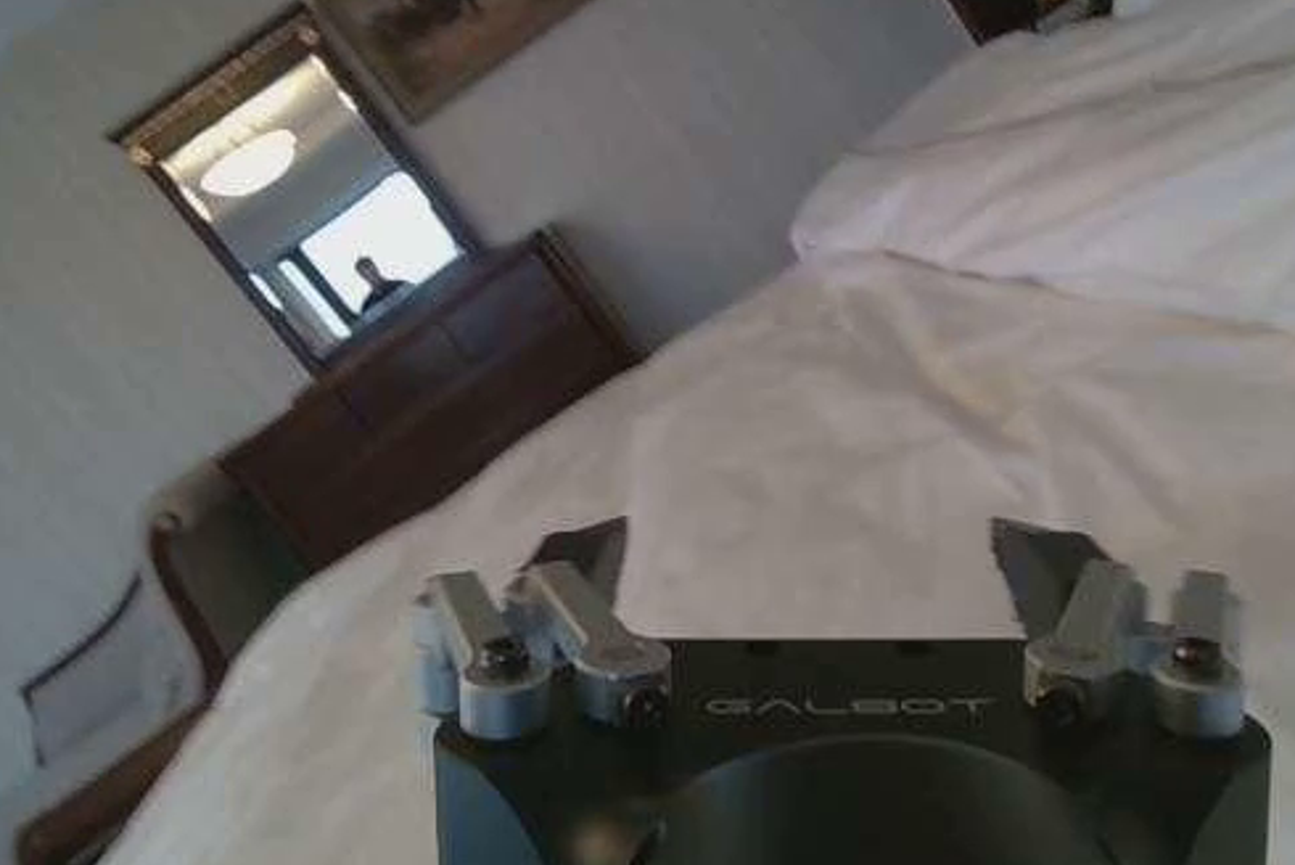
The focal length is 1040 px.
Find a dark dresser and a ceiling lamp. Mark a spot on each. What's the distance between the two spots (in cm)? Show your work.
Dark dresser: pixel (506, 337), depth ~ 305.3 cm
Ceiling lamp: pixel (255, 165), depth ~ 331.4 cm
Offset in the image plane ~ 103.4 cm
Depth offset = 331.4 - 305.3 = 26.1 cm
Straight-line distance = sqrt(offset in the image plane**2 + depth offset**2) = sqrt(103.4**2 + 26.1**2) = 106.6 cm
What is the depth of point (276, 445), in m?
3.000
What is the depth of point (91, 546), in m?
3.409
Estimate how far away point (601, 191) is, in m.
3.502
